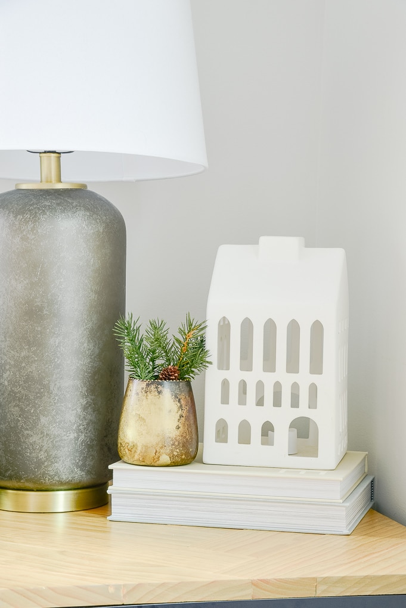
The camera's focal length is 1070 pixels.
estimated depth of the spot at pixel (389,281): 124.0 centimetres
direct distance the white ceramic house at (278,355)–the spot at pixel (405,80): 34.0 centimetres
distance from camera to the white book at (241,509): 113.4 centimetres
